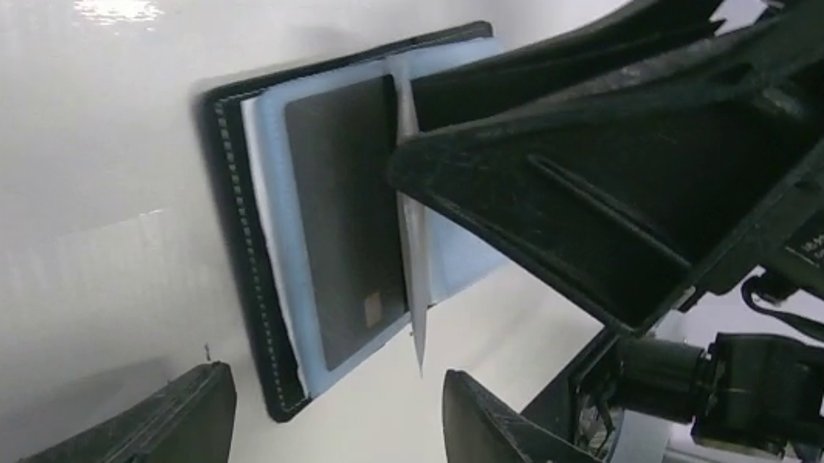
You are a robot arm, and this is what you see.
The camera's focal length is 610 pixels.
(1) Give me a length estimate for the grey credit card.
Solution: 3.3 inches.
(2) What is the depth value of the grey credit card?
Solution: 7.4 inches.
